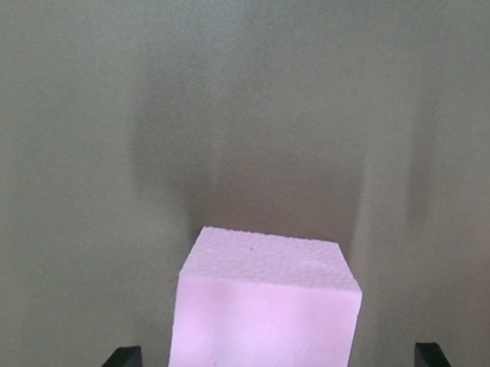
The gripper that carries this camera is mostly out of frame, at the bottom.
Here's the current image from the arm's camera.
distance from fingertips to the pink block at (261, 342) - 0.029 m
